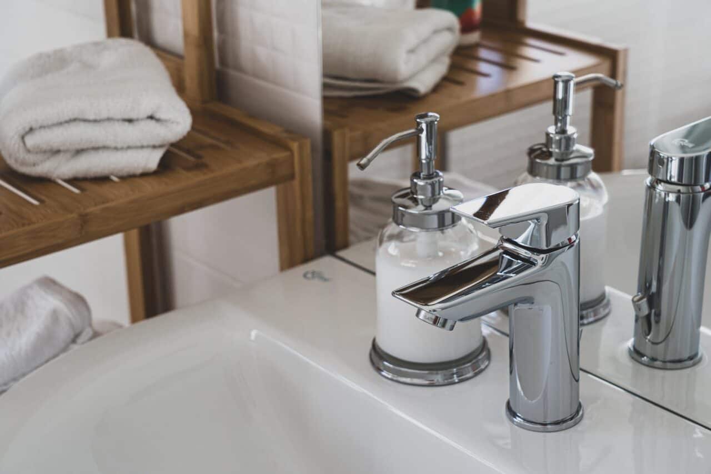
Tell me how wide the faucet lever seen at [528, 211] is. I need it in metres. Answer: Approx. 0.038 m
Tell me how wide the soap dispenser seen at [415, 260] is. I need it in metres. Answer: Approx. 0.070 m
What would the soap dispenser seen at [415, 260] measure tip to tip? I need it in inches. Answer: Approx. 7.3 in
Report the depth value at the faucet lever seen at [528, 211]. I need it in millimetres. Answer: Approx. 830 mm
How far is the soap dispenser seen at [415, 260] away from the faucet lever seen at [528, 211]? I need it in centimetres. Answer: Approx. 14.6 cm
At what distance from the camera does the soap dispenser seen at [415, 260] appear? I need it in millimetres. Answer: Approx. 958 mm
